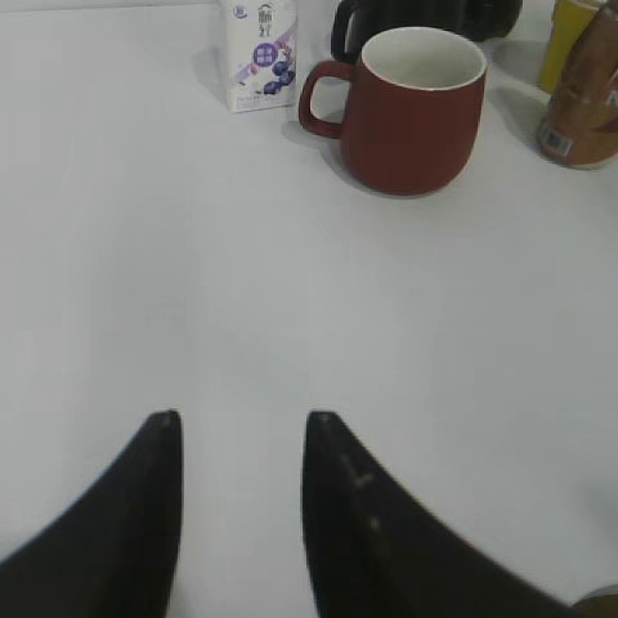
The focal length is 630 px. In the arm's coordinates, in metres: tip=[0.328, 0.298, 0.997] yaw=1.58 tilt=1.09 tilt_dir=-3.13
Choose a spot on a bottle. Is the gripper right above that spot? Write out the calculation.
Bottle: at (589, 122)
Spot straight below the gripper: below the picture
Error right in the picture ≈ 0.234 m
Error up in the picture ≈ 0.311 m
Picture right, in the arm's axes = (cos(yaw), sin(yaw)) = (cos(1.58), sin(1.58)) = (-0.009, 1.000)
Picture up, in the arm's axes = (-sin(yaw), cos(yaw)) = (-1.000, -0.009)
Move = error right × picture right + error up × picture up = 0.234 × (-0.009, 1.000) + 0.311 × (-1.000, -0.009) = (-0.313, 0.231) m
Target = tip + move = (0.328, 0.298) + (-0.313, 0.231) = (0.015, 0.529) m
Length of the move = √((-0.313)² + 0.231²) = 0.389 m
Lined up (within 0.02 m)? 0.389 ≥ 0.02, so no
